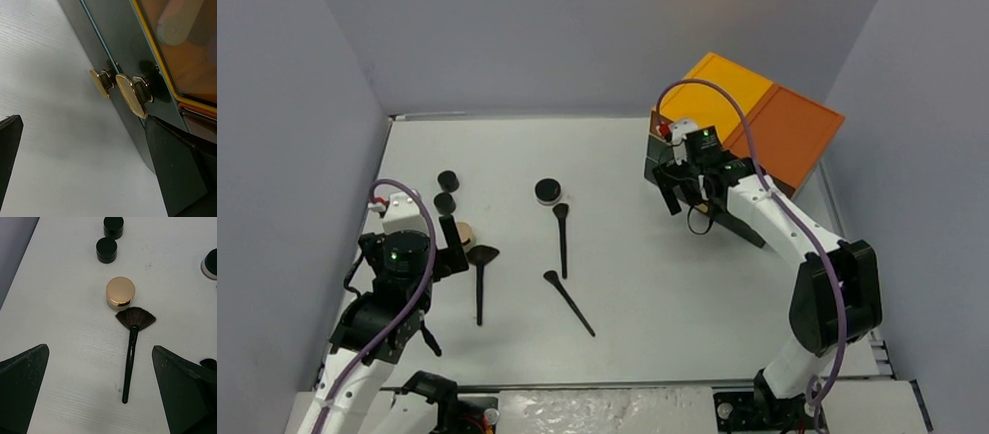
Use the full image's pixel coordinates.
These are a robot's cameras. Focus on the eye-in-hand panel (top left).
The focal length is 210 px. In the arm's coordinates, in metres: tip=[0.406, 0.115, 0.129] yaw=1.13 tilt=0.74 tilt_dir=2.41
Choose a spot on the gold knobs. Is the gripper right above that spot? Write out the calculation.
Gold knobs: at (130, 95)
Spot straight below the gripper: (58, 91)
Offset right in the image ≈ 0.040 m
Offset up in the image ≈ 0.014 m
Image right, in the arm's axes = (cos(yaw), sin(yaw)) = (cos(1.13), sin(1.13)) = (0.427, 0.904)
Image up, in the arm's axes = (-sin(yaw), cos(yaw)) = (-0.904, 0.427)
Move = offset right × image right + offset up × image up = 0.040 × (0.427, 0.904) + 0.014 × (-0.904, 0.427) = (0.004, 0.042) m
Goal = tip + move = (0.406, 0.115) + (0.004, 0.042) = (0.410, 0.157) m
Length of the move = √(0.004² + 0.042²) = 0.042 m
Lined up (within 0.02 m)? 0.042 ≥ 0.02, so no
